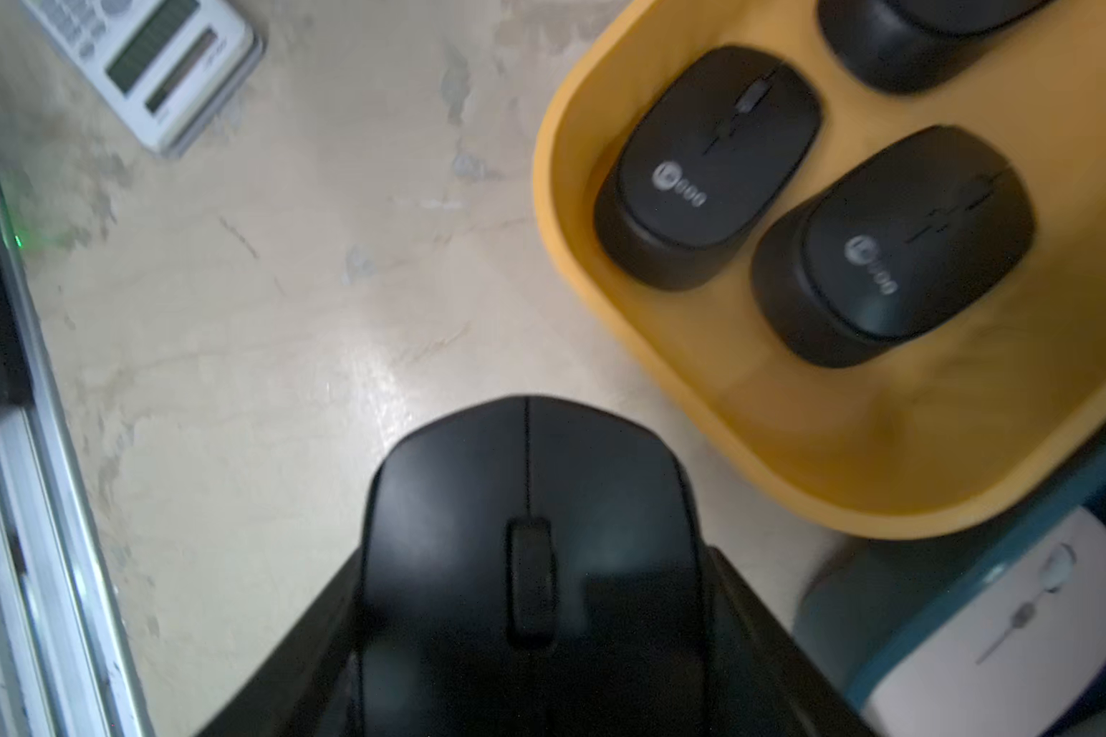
Input: Considering only the white keypad calculator and the black oval mouse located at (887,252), is the black oval mouse in the background or the foreground?
[a] the background
[b] the foreground
Output: [b] the foreground
Input: If this photo were flipped top-to-bottom, which side of the black oval mouse would the white keypad calculator be on: left or right?
[a] left
[b] right
Output: [a] left
Input: If the arm swaps the places of the white keypad calculator and the black oval mouse, which way does the black oval mouse travel in the image, left or right?
[a] right
[b] left
Output: [b] left
Input: Would the black oval mouse need a longer hook than the white keypad calculator to pull it in to the camera?
[a] yes
[b] no
Output: [b] no
